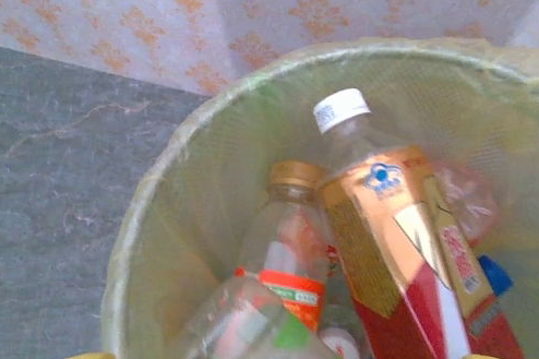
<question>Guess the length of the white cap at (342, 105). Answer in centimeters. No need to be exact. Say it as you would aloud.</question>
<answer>Three centimetres.</answer>
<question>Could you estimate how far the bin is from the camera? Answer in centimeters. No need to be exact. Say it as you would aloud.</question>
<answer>Twenty-four centimetres.</answer>
